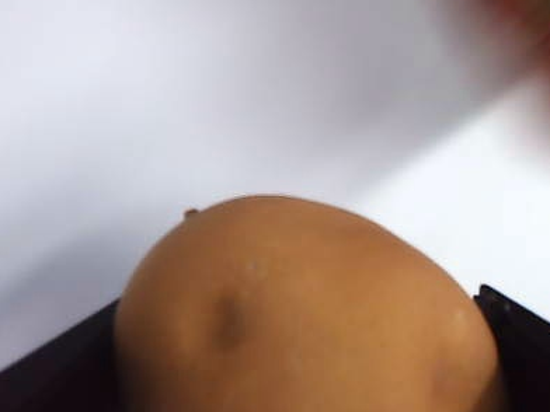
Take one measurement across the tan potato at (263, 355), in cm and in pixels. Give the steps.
True span ≈ 6.2 cm
Edge pixels: (118, 355), (495, 355)
Span in pixels = 495 - 118 = 377 px
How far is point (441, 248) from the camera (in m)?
0.314
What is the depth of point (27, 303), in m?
0.260
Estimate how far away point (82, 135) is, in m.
0.283
